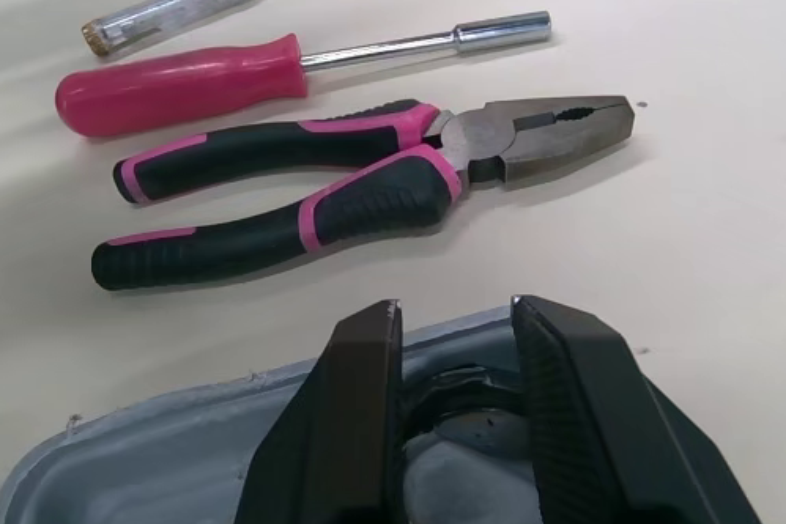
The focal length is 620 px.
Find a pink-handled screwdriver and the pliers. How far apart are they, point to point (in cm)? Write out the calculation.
Pink-handled screwdriver: pixel (136, 96), depth ≈ 21.3 cm
Pliers: pixel (419, 151), depth ≈ 17.2 cm
Gap in the image plane ≈ 10.0 cm
Depth gap = 21.3 - 17.2 = 4.1 cm
Straight-line distance = √(gap in the image plane² + depth gap²) = √(10.0² + 4.1²) = 10.8 cm
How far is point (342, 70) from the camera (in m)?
0.24
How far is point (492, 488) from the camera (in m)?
0.12
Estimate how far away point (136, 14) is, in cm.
26.4
